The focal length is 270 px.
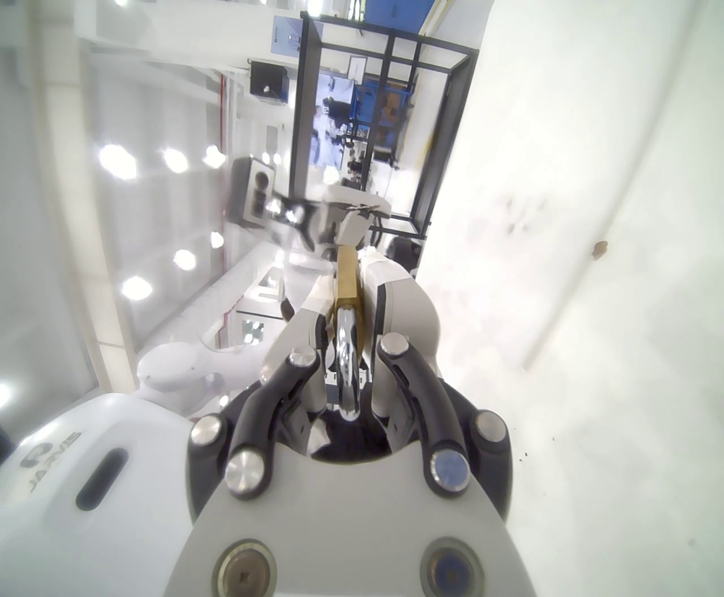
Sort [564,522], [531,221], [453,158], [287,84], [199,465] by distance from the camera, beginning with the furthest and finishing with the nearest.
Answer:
[287,84] > [453,158] > [531,221] > [564,522] > [199,465]

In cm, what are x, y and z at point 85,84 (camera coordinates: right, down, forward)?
(-279.3, -207.9, 244.2)

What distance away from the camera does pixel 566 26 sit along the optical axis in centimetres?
24.9

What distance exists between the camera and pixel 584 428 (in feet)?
0.593

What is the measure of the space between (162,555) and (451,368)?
39.4cm

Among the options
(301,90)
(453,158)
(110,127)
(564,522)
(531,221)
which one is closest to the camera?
(564,522)

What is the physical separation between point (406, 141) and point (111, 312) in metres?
4.369

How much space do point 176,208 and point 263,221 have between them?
15.623ft

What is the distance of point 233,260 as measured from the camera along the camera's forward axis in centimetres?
558.6

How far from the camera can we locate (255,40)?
2953 millimetres

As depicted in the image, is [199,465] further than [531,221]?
No

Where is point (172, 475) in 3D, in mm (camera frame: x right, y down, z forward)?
(-221, 219, 306)

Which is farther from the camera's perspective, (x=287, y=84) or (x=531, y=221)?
(x=287, y=84)

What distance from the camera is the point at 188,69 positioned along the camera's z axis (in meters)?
3.625

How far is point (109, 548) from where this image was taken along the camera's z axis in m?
0.229

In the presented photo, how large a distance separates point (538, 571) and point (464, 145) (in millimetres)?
567

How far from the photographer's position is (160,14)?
2.754 meters

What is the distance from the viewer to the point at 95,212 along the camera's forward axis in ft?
9.206

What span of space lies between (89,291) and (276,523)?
172.11 inches

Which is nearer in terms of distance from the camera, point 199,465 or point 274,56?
point 199,465

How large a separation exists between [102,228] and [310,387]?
4090 mm

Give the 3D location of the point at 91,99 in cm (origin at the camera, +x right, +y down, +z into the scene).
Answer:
(-280.5, -198.8, 255.6)

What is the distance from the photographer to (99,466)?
27.0 centimetres
